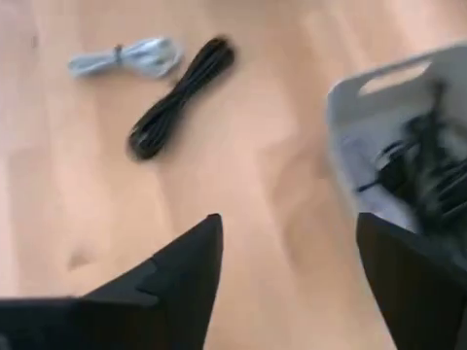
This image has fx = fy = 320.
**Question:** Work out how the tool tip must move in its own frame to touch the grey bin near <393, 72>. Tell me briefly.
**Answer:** About 85 millimeters right, 45 millimeters up and 152 millimeters forward.

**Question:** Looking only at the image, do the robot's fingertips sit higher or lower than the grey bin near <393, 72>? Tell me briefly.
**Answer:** In the image, the robot's fingertips appear lower than the grey bin near <393, 72>.

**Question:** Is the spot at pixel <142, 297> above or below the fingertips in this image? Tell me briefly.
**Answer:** In the image, the spot at pixel <142, 297> is below the fingertips.

